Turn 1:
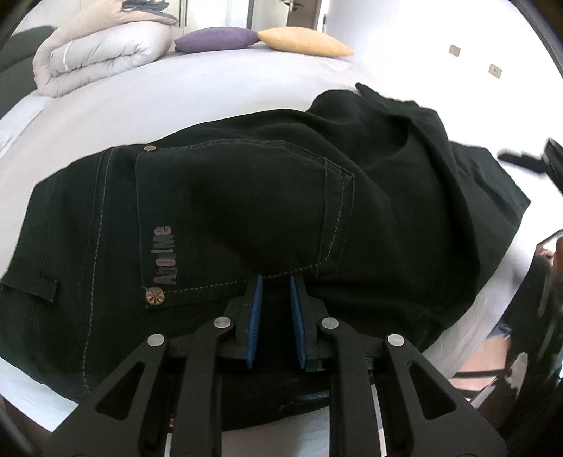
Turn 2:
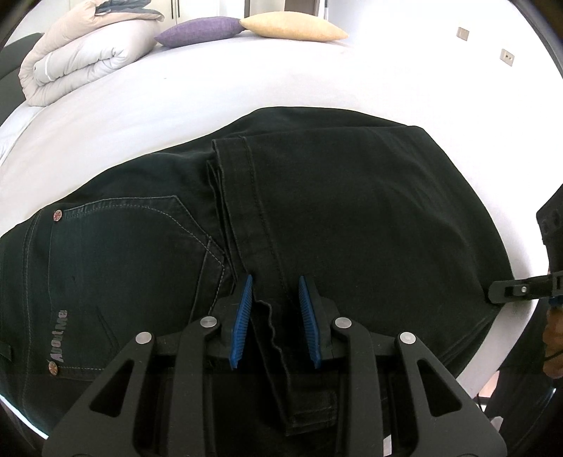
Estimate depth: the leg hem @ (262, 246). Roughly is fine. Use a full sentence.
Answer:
In camera coordinates, the leg hem @ (262, 246) has a depth of 134mm.
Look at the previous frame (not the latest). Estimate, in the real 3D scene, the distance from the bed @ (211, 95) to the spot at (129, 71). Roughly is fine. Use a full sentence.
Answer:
The bed @ (211, 95) and the spot at (129, 71) sit about 587mm from each other.
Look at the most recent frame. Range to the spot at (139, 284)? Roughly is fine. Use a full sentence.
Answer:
The photo places the spot at (139, 284) at a depth of 122mm.
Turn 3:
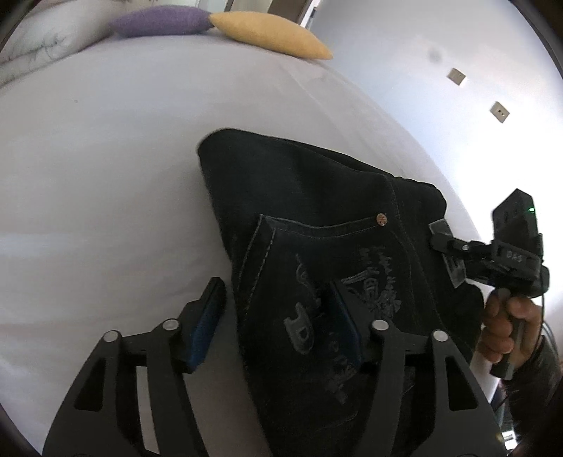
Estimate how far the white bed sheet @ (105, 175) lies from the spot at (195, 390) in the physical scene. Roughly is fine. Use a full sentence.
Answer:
The distance of the spot at (195, 390) from the white bed sheet @ (105, 175) is about 176mm.
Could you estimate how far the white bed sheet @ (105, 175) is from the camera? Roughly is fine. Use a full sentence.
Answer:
Along the camera's viewing axis, the white bed sheet @ (105, 175) is 142mm out.
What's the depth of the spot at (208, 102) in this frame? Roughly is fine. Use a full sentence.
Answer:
The photo places the spot at (208, 102) at a depth of 251mm.
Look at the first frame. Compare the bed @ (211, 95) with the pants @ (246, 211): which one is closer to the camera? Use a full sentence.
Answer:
Out of the bed @ (211, 95) and the pants @ (246, 211), closest to the camera is the pants.
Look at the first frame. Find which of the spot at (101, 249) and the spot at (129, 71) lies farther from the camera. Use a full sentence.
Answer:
Between the spot at (101, 249) and the spot at (129, 71), the one lying at greater depth is the spot at (129, 71).
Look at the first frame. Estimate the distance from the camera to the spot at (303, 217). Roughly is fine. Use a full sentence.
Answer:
From the lens, the spot at (303, 217) is about 127mm away.
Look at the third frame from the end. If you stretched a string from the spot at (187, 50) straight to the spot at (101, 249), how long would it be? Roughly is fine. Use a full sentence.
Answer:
The vector from the spot at (187, 50) to the spot at (101, 249) has a length of 1066mm.
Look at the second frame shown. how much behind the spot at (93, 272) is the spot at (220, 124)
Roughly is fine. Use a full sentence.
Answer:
The spot at (220, 124) is farther from the camera than the spot at (93, 272) by 129mm.
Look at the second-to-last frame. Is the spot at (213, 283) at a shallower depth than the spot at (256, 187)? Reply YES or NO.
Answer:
YES.
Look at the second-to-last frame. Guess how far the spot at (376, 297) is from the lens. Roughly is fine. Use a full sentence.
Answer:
Looking through the camera, the spot at (376, 297) is about 122mm away.
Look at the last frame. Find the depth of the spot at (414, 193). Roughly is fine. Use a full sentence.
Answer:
The distance between the lens and the spot at (414, 193) is 178mm.
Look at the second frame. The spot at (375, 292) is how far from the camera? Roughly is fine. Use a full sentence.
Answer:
The range from the camera to the spot at (375, 292) is 123mm.
